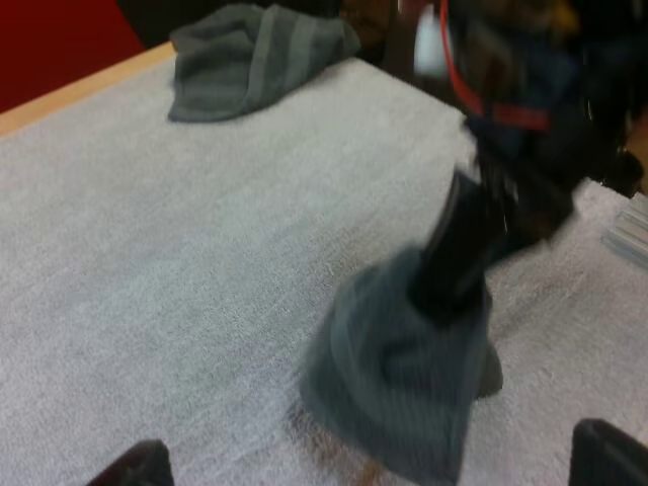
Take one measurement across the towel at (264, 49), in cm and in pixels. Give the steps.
True size: about 21.7 cm
Opposite edges: (175, 82), (344, 21)
Apparent size = sqrt((344 - 175)^2 + (82 - 21)^2) = 180 px
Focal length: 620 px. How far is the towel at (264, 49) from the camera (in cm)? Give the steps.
Depth = focal length * true size / apparent size = 620 * 21.7 / 180 = 74.7 cm
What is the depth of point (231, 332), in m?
0.506
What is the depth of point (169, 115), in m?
0.674
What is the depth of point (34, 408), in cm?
46.0
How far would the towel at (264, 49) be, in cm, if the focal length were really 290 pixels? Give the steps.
Depth = focal length * true size / apparent size = 290 * 21.7 / 180 = 35.0 cm
